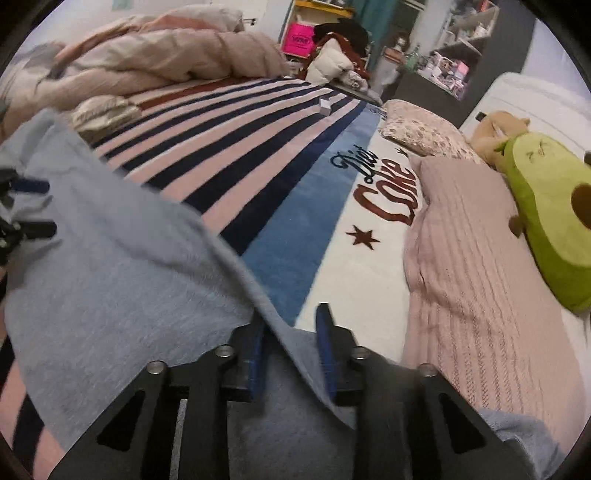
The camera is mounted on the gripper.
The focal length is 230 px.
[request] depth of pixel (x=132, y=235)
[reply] 17 centimeters
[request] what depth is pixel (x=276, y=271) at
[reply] 20 centimeters
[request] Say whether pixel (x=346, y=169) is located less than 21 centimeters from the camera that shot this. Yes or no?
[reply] no
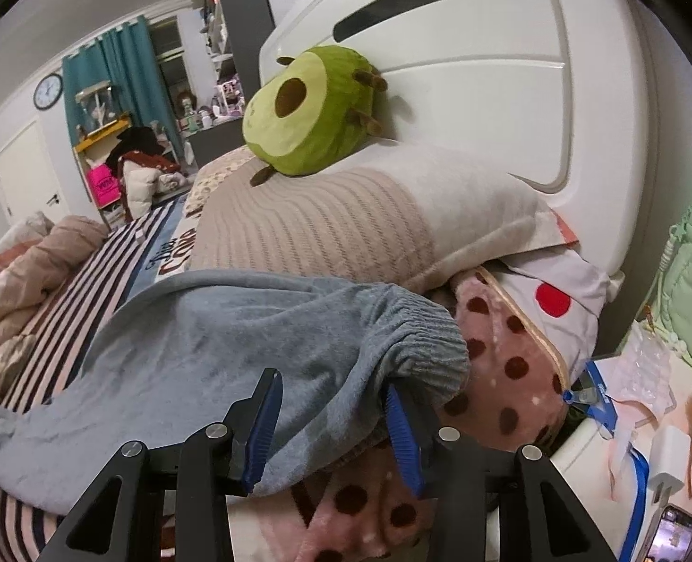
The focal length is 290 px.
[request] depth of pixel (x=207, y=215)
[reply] 53 centimeters
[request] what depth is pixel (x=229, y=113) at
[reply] 133 centimeters
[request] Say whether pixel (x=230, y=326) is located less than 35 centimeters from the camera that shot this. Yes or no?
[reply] yes
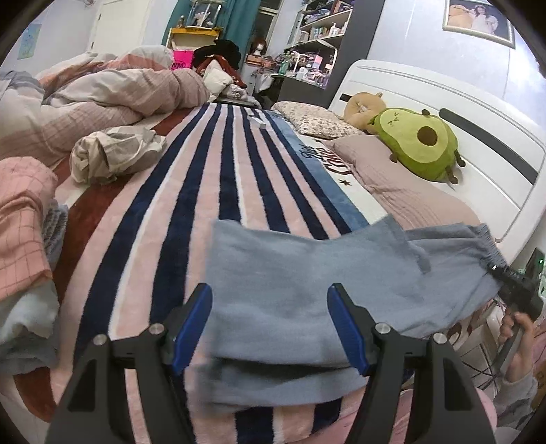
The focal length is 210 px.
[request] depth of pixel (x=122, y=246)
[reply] 20 centimeters
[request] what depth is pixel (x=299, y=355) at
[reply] 14 centimeters
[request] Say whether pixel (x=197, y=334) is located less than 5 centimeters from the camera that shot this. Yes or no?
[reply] no
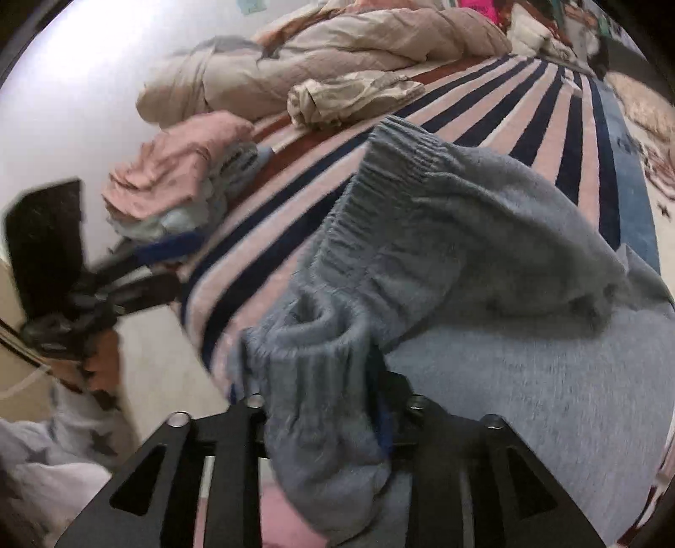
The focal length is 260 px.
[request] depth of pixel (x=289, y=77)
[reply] 44 centimeters
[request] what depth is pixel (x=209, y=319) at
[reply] 24 centimeters
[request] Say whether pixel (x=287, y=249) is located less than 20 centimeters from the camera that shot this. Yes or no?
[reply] no
